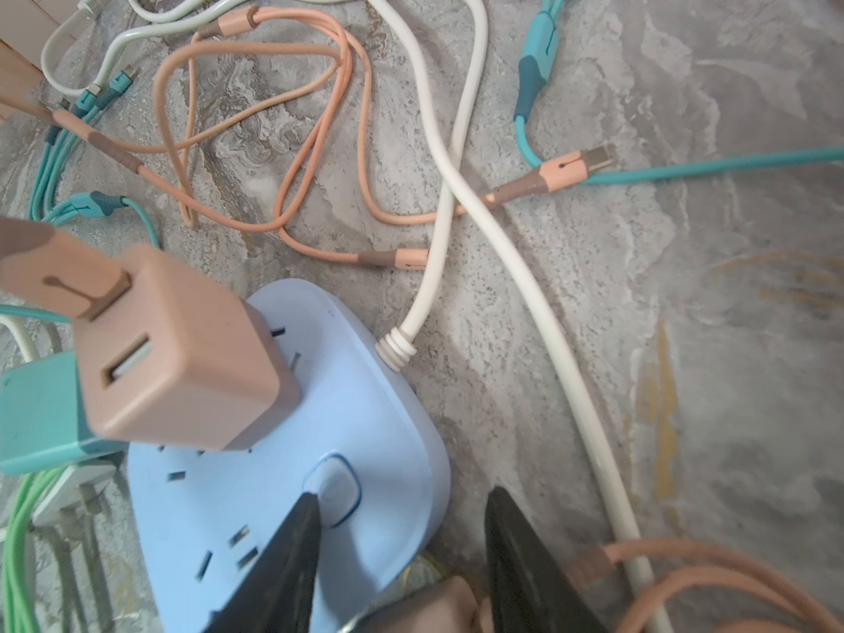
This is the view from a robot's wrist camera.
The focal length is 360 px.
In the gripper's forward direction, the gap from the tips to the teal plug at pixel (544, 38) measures 10 centimeters.
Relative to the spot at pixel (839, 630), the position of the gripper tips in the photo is higher.
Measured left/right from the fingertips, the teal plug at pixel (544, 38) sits 6 centimeters right.
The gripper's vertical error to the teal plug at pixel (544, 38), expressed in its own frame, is 11 centimeters up.
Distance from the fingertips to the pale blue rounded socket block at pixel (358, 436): 2 centimeters.
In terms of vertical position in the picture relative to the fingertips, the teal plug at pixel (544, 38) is further up.
